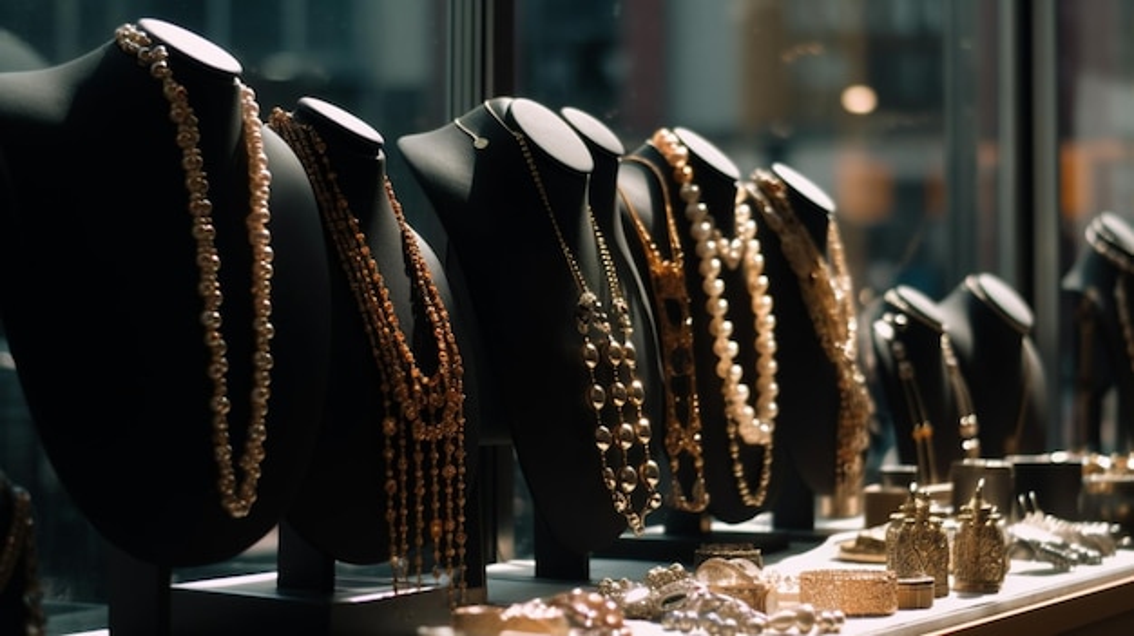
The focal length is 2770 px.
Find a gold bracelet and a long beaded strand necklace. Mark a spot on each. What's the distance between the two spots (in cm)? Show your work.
Gold bracelet: at (850, 591), depth ~ 203.2 cm
Long beaded strand necklace: at (212, 267), depth ~ 173.5 cm
Difference in the image plane ~ 48.8 cm
Depth difference = 203.2 - 173.5 = 29.7 cm
Distance = sqrt(difference in the image plane**2 + depth difference**2) = sqrt(48.8**2 + 29.7**2) = 57.1 cm
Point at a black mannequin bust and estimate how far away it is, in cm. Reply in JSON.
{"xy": [355, 370], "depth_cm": 185.4}
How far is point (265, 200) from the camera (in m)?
1.791
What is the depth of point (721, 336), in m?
2.281
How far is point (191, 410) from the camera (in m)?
1.724
